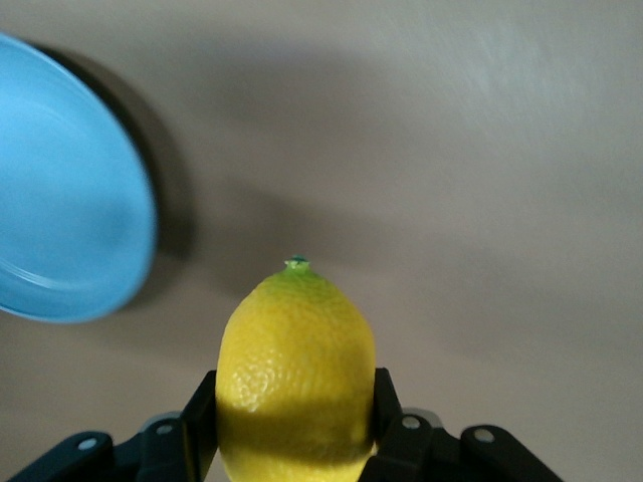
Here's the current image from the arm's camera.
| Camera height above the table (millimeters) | 244 |
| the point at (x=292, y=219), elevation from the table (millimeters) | 0 |
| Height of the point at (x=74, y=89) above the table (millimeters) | 18 |
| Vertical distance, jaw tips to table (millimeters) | 119 |
